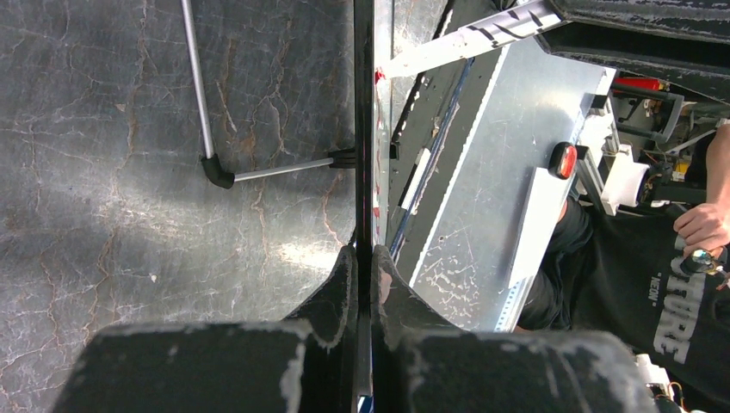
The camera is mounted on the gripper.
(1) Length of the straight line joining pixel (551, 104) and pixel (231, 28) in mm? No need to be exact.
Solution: around 543 millimeters
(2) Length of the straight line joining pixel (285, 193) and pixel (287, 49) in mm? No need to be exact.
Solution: around 105 millimeters
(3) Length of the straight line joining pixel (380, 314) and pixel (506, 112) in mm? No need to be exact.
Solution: around 489 millimeters
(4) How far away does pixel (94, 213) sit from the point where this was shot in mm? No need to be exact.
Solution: around 205 millimeters
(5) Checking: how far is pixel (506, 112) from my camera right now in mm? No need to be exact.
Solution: around 509 millimeters
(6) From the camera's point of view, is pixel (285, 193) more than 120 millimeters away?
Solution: yep
